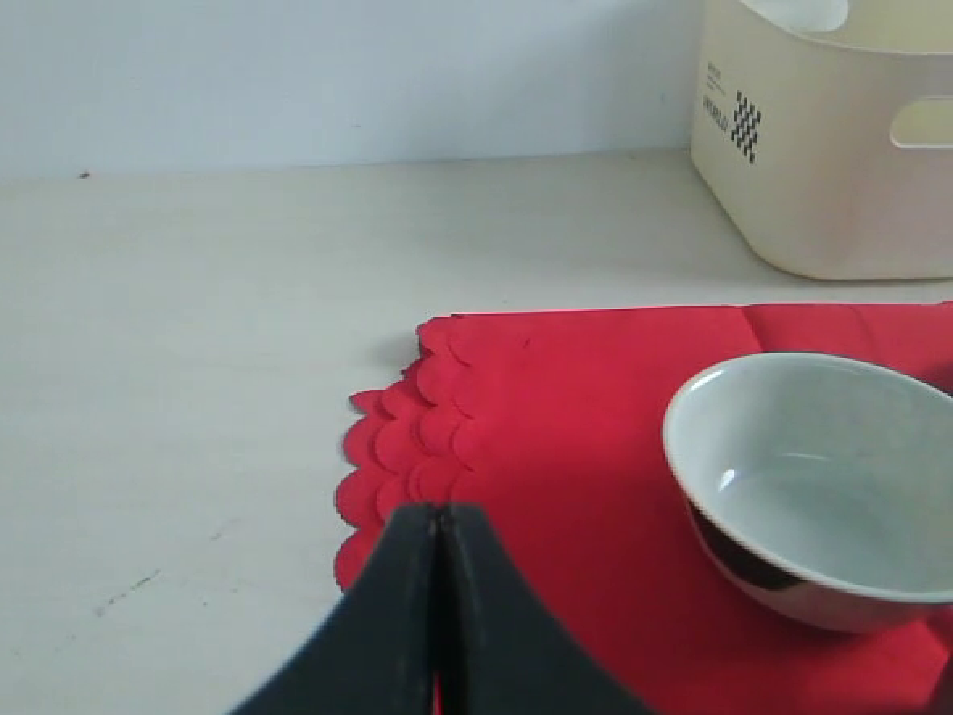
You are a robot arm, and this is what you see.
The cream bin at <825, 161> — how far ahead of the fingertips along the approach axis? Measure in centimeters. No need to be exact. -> around 36 cm
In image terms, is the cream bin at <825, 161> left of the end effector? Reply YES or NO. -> NO
